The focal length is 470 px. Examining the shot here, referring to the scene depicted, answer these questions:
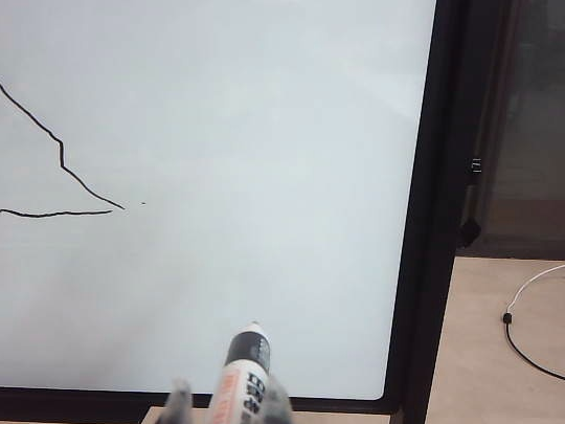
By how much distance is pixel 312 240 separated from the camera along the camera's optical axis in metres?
0.380

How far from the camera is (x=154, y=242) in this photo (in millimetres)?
385

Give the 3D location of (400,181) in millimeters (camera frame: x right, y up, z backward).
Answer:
(88, 23, -358)

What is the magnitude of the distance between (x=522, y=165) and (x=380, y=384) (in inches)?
75.43

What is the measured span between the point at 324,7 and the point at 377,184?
0.129 meters

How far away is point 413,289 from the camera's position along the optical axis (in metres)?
0.391

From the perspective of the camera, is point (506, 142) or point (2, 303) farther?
point (506, 142)

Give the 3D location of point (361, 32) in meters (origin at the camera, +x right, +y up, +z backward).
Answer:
(0.052, 0.118, -0.317)

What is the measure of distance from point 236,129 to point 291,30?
7.7 centimetres

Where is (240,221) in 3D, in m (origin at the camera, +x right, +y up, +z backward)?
(-0.034, -0.007, -0.376)

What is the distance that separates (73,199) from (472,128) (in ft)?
0.978

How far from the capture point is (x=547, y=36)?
1.860 m

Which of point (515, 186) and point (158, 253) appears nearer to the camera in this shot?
point (158, 253)

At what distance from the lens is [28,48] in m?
0.325

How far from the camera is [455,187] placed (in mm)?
340

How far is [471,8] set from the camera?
29.8cm

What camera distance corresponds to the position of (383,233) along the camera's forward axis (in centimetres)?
37.6

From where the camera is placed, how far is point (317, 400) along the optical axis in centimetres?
44.6

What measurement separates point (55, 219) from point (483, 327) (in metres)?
1.717

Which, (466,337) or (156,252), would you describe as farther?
(466,337)

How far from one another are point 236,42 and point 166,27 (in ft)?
0.156
